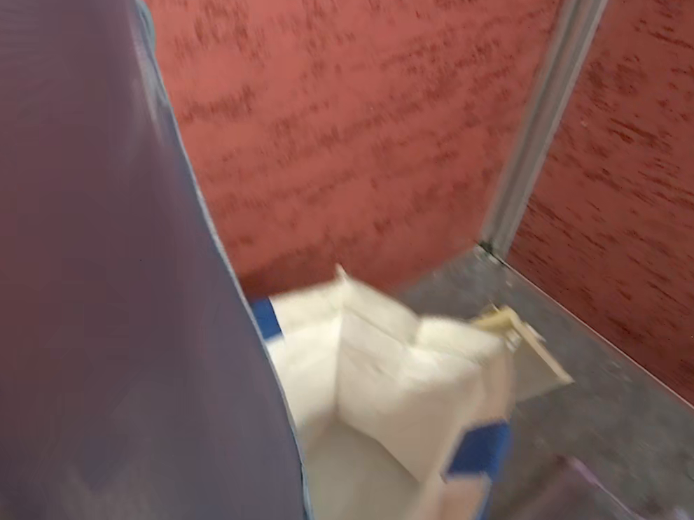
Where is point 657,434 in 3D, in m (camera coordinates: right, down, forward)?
(0.348, 0.190, 0.583)

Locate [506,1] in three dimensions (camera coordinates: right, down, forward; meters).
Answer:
(0.160, -0.251, 0.541)

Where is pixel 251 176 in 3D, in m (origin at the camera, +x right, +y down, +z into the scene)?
(-0.092, -0.072, 0.438)

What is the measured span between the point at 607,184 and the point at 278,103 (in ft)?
1.534

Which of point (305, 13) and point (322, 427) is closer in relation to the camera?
point (305, 13)

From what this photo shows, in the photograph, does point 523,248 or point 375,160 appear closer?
point 375,160

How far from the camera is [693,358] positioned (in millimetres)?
658

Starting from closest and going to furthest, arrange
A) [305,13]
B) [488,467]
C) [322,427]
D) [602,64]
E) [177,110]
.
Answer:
1. [488,467]
2. [177,110]
3. [305,13]
4. [322,427]
5. [602,64]

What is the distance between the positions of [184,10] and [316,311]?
0.223 meters

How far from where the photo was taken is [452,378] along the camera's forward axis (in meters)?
0.383

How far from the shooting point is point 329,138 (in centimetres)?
47.9

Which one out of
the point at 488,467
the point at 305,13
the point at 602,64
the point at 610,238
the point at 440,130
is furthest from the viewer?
the point at 610,238

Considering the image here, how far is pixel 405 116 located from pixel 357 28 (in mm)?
127

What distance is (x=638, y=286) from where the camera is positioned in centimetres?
68.4

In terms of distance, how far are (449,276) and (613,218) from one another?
0.704 feet

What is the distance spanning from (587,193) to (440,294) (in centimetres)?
22.7

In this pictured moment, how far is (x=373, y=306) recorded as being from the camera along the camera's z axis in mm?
369

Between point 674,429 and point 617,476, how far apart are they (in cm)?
10.5

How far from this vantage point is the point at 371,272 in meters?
0.670

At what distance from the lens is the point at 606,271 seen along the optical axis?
712 millimetres

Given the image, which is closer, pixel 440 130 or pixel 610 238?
pixel 440 130

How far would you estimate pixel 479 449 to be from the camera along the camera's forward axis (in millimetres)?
302

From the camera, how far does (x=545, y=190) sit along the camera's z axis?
746 millimetres
